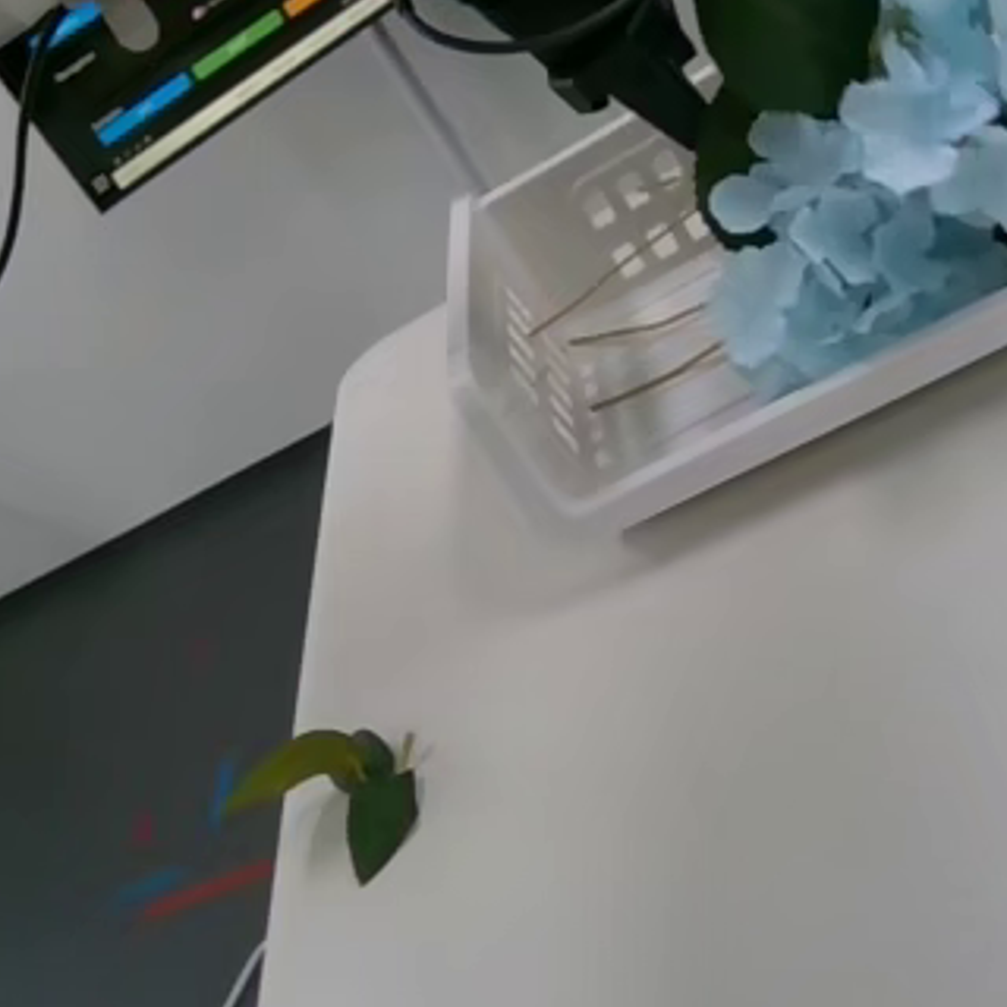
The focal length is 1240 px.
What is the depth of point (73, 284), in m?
2.574
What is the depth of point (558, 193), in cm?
78.8
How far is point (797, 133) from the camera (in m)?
0.555
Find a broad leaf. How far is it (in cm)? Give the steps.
Location: (379, 819)
Opposite edges: (347, 827), (410, 827)
Apparent size = 410 - 347 = 63 px
True size ≈ 2.9 cm
Distance = focal length · true size / apparent size = 1240 · 2.9 / 63 = 57.1 cm
